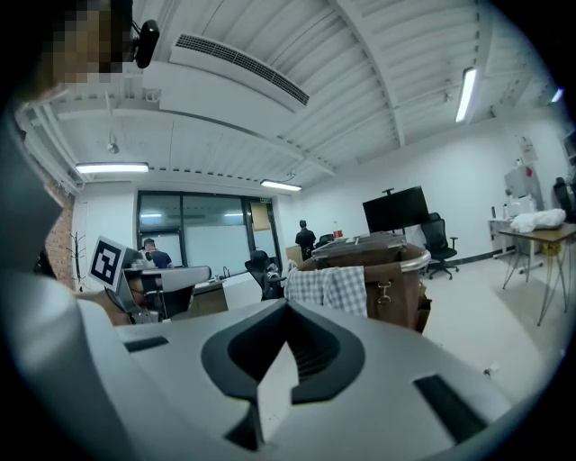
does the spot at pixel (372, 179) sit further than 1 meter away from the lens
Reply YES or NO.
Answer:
YES
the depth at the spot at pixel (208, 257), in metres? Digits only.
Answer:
2.82
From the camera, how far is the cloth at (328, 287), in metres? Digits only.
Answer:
0.33
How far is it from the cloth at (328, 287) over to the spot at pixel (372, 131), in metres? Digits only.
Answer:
3.13
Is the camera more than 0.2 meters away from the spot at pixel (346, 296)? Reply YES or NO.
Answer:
YES
